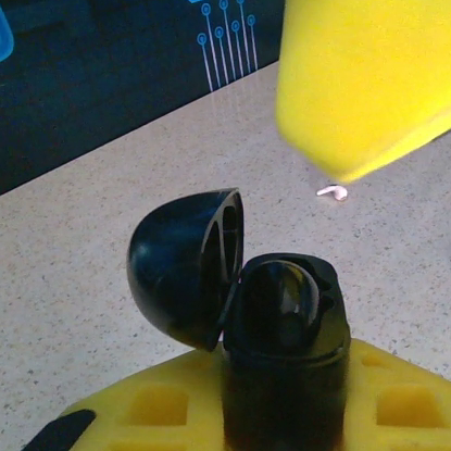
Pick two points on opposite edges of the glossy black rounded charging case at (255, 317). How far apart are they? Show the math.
Physical span ≈ 4.6 cm
Edge pixels: (178, 199), (337, 441)
Span in pixels = √((337 − 178)² + (441 − 199)²) = 290 px
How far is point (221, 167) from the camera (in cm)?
52.5
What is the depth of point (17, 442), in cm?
28.1
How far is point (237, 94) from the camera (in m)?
0.692
